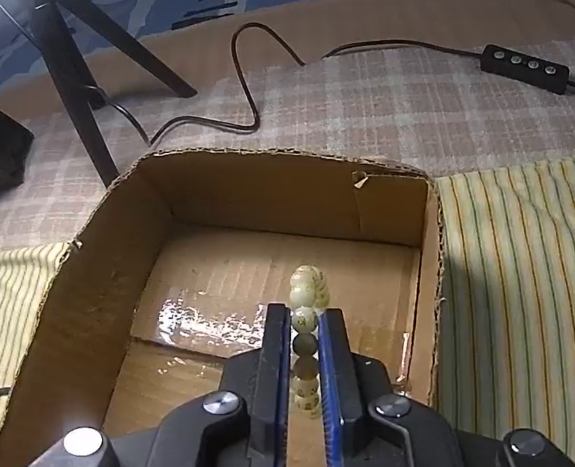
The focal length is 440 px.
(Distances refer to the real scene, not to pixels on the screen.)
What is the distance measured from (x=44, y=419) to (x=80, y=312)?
2.46 inches

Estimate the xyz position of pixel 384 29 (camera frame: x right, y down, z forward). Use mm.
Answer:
(87, -181, 356)

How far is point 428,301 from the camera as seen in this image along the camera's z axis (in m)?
0.174

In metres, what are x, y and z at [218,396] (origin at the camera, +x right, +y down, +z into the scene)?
(-0.014, 0.033, 0.083)

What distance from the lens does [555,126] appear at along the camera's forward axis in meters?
0.258

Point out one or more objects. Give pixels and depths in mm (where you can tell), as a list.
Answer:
- open cardboard box [64,299]: 209 mm
- black tripod [78,77]: 292 mm
- cream bead bracelet [310,299]

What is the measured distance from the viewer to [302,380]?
0.129 m

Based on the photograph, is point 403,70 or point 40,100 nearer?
point 403,70

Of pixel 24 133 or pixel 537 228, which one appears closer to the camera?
pixel 537 228

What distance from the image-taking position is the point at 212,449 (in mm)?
73

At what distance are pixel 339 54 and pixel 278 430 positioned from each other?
0.332m

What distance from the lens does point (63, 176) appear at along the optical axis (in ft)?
1.173

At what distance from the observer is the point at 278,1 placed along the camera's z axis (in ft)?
1.486

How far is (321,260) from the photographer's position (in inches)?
9.60

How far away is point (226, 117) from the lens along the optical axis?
33.9cm

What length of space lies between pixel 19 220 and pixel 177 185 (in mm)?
195

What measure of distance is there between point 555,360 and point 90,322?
0.243 metres

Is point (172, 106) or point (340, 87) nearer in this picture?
point (340, 87)
